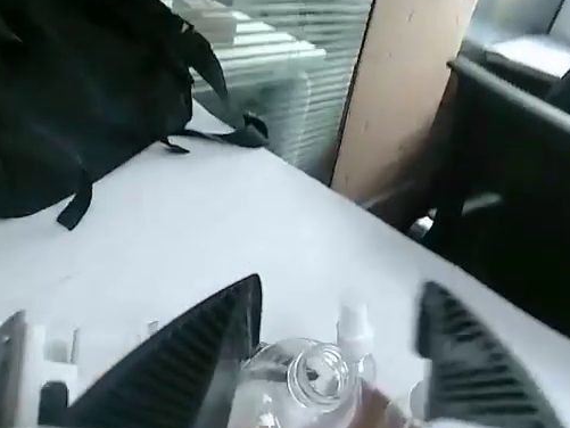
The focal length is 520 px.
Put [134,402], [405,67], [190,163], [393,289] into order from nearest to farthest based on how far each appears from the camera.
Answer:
[134,402], [393,289], [190,163], [405,67]

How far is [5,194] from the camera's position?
0.513 metres

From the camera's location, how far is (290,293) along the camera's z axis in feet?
1.641

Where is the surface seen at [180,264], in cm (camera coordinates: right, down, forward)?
(-10.2, 4.9, 50.4)

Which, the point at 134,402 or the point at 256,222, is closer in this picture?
the point at 134,402

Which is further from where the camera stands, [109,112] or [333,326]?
[109,112]

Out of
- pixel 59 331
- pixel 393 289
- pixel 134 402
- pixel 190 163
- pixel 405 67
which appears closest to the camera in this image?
pixel 134 402

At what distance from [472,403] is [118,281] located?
428mm

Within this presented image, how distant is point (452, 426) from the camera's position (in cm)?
7.9

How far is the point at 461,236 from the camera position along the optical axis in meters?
0.707

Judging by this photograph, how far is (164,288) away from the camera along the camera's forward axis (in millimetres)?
476

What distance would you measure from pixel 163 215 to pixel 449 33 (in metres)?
0.901

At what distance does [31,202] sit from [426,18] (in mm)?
917

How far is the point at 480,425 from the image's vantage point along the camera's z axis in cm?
8.2

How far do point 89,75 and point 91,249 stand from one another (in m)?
0.216

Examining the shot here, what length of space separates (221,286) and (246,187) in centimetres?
17.4

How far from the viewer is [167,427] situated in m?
0.083

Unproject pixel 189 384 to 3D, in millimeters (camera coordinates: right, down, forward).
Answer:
(-17, 30, 92)

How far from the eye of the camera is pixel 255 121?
0.746 metres

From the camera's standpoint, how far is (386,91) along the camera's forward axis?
1.190m

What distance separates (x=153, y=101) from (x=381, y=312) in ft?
1.310

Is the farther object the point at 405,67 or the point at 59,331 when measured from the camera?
the point at 405,67

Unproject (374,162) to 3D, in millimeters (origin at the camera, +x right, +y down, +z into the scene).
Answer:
(225, -129, 1288)
